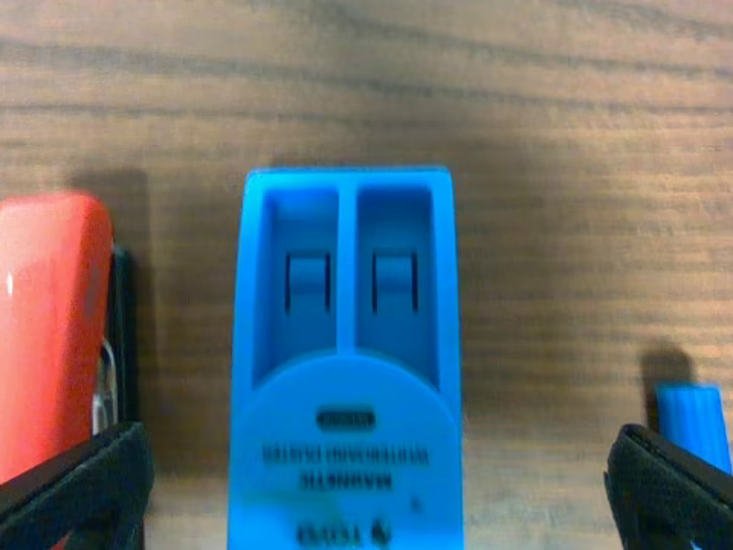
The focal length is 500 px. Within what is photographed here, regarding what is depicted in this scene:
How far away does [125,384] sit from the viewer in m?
0.130

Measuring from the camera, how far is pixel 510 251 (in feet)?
0.459

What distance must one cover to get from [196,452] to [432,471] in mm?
68

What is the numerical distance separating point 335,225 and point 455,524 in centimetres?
7.3

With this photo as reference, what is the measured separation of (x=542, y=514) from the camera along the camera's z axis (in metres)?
0.129

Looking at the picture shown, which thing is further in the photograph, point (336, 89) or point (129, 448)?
point (336, 89)

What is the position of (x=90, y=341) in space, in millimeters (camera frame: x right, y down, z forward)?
(-63, 15, 113)

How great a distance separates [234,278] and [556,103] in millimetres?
108

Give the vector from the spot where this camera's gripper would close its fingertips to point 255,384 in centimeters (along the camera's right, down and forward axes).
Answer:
(-2.6, -0.9, 1.6)

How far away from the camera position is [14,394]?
0.335 feet

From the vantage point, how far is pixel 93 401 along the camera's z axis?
112 millimetres

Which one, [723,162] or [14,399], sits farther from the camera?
[723,162]

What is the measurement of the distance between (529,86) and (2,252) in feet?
0.475

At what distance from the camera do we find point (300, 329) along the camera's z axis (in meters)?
0.118

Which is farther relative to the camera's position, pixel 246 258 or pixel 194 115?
pixel 194 115

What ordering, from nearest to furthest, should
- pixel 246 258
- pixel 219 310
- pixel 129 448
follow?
pixel 129 448 < pixel 246 258 < pixel 219 310

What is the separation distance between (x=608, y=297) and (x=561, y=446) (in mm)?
43

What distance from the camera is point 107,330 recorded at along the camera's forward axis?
0.412 feet

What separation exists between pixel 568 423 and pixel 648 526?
50mm

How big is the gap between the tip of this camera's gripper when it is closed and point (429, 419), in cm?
1.7

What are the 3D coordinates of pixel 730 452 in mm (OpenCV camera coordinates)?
(97, 48, 129)

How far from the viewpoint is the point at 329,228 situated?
12.6 cm

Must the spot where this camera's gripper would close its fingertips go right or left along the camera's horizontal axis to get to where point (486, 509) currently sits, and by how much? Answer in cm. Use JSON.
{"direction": "right", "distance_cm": 3.1}

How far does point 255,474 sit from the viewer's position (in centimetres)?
10.6

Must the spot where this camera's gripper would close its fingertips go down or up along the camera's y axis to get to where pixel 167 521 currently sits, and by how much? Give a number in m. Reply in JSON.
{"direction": "down", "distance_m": 0.032}

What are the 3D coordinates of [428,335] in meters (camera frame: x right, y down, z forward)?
(0.014, 0.014, 0.114)

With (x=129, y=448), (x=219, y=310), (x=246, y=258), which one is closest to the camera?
(x=129, y=448)
